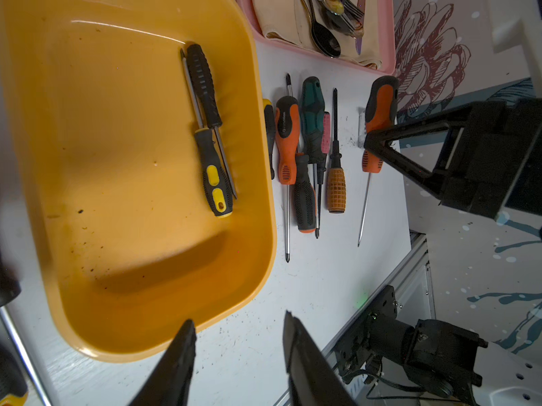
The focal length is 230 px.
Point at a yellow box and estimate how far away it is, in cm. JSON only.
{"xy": [127, 175], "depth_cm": 19.4}
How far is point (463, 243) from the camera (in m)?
0.54
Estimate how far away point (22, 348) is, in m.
0.15
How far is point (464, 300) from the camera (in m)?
0.57
